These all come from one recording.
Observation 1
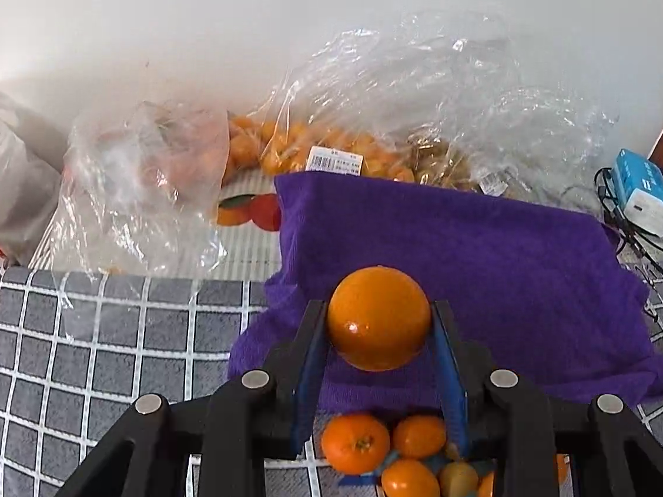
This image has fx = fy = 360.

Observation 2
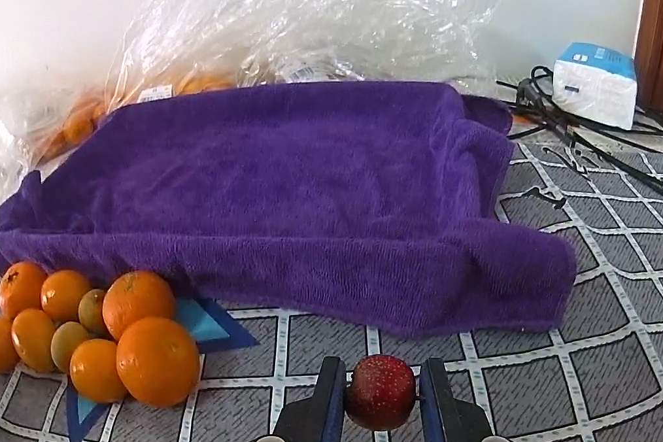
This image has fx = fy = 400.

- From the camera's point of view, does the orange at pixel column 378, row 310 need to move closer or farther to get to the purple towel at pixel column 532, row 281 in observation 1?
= farther
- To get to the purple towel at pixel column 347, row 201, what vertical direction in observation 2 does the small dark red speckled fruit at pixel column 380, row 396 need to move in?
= up
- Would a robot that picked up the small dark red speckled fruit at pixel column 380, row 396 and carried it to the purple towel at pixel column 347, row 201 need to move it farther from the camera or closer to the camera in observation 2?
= farther
